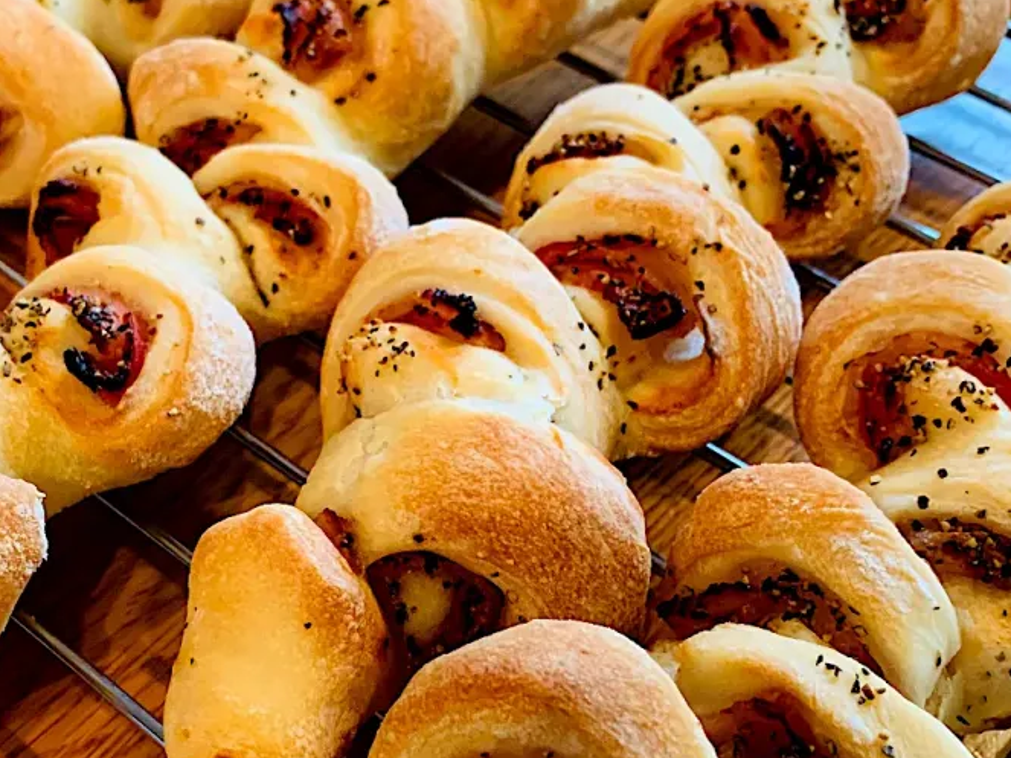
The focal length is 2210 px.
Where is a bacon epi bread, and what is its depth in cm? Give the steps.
Location: (834, 11)
Opposite edges: (644, 28), (1010, 0)
Span in pixels = √((1010 - 644)² + (28 - 0)²) = 367 px
Actual span ≈ 7.0 cm
Depth = focal length × actual span / span in pixels = 2210 × 7.0 / 367 = 42.2 cm
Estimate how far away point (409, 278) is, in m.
0.35
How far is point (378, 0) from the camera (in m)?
0.40
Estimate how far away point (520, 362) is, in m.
0.34
